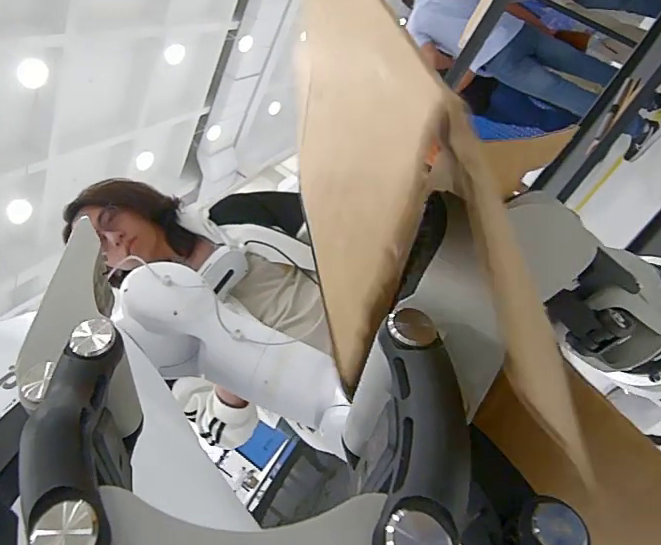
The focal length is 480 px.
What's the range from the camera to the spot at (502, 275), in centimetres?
10.2 centimetres.
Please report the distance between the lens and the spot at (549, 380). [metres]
0.098 metres.
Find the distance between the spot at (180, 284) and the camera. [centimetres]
60.3 centimetres.
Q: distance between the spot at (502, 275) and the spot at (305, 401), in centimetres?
49.7 centimetres.
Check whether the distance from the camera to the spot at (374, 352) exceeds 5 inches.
No.
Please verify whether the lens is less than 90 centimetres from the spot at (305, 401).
Yes.
